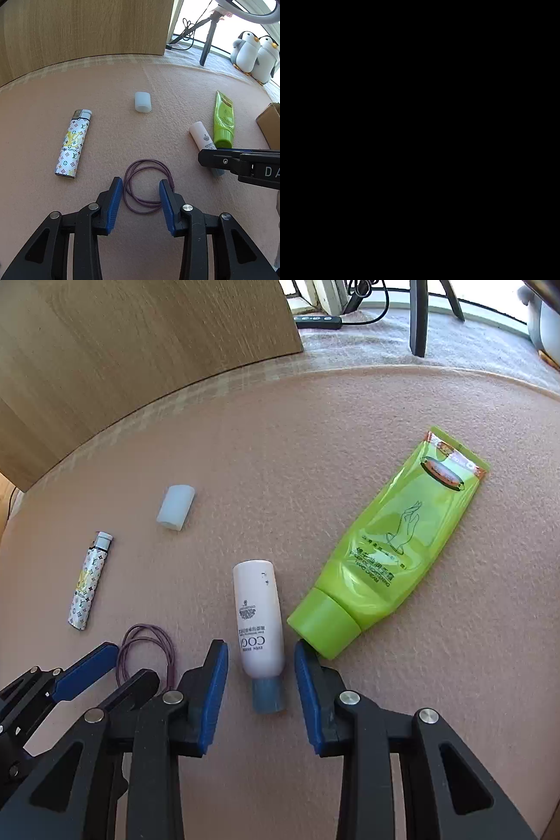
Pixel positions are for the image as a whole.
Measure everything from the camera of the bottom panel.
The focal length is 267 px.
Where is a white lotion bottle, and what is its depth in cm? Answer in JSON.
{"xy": [260, 606], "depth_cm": 11.9}
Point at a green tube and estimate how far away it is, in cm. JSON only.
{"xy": [396, 547], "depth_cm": 10.9}
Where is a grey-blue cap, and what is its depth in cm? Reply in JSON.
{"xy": [269, 696], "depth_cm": 11.3}
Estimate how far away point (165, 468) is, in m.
0.19
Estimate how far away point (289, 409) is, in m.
0.17
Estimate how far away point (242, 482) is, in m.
0.16
